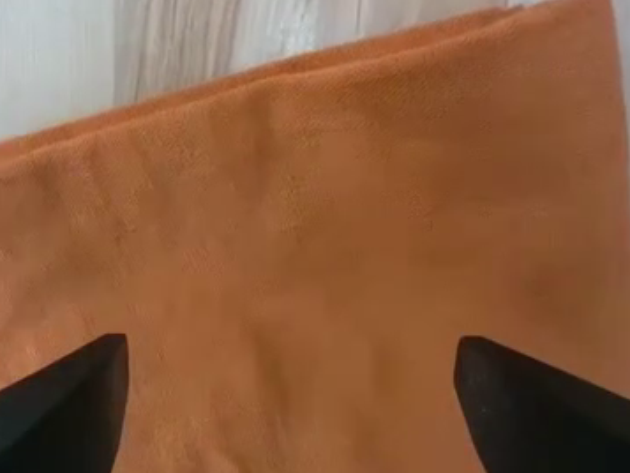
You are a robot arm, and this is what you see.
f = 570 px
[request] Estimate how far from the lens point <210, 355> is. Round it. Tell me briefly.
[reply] I'd say 5 in.
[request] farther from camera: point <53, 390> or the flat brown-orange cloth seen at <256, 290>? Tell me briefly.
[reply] The flat brown-orange cloth seen at <256, 290> is deeper.
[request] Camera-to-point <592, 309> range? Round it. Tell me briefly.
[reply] Maybe 5 in.
